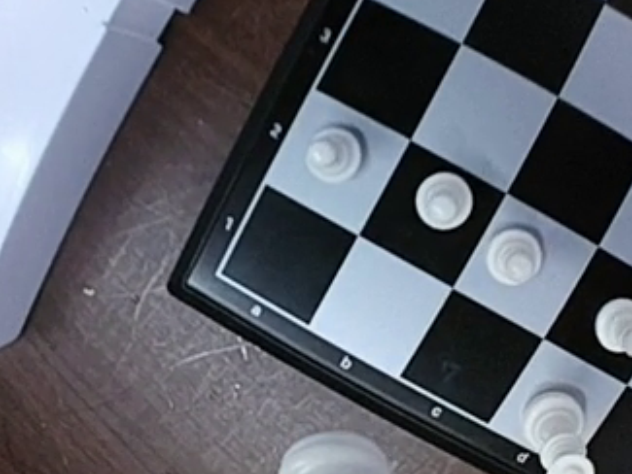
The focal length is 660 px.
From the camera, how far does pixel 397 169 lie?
188 millimetres

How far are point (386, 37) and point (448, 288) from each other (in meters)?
0.07

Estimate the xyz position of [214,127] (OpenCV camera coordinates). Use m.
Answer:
(-0.033, -0.036, 0.214)

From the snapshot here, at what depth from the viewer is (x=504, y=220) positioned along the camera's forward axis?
184 millimetres

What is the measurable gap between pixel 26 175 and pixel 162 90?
57 millimetres

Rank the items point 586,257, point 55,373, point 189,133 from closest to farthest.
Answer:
1. point 586,257
2. point 189,133
3. point 55,373

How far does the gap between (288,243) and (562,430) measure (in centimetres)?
9.8

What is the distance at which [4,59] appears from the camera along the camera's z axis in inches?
8.74

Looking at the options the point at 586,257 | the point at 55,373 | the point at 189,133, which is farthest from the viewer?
the point at 55,373

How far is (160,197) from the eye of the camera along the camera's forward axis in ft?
0.72

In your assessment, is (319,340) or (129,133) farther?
(129,133)

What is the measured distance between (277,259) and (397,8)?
0.270ft

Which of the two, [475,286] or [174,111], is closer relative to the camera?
[475,286]

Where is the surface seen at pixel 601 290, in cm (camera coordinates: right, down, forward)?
(8.4, 1.6, 18.1)

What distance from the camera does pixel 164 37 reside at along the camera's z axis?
213mm

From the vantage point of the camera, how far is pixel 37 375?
0.791 ft

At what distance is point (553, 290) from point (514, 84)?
0.199 ft

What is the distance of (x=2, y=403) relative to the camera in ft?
0.81

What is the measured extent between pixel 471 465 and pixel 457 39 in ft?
0.46

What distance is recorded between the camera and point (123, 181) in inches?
8.77

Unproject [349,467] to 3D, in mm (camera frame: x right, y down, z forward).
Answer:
(5, 35, 96)

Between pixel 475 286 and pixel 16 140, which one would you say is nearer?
pixel 475 286

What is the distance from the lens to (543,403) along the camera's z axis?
18.2cm
